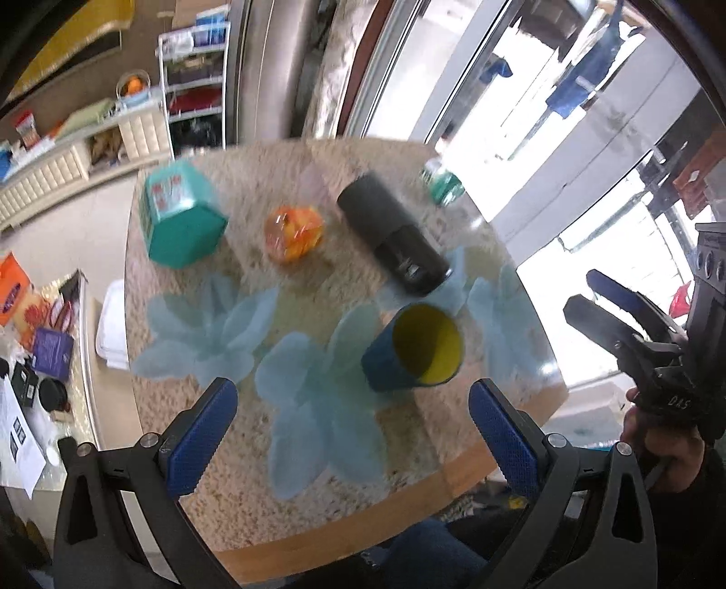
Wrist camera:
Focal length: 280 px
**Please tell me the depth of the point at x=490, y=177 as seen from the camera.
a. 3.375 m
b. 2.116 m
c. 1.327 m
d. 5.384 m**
b. 2.116 m

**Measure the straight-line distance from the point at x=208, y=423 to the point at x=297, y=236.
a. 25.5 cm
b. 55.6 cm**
a. 25.5 cm

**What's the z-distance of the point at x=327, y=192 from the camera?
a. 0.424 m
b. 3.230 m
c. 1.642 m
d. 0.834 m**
a. 0.424 m

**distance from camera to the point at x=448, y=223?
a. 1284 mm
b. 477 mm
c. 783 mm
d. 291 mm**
b. 477 mm

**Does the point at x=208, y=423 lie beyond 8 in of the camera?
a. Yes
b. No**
b. No

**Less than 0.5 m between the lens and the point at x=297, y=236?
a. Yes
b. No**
a. Yes

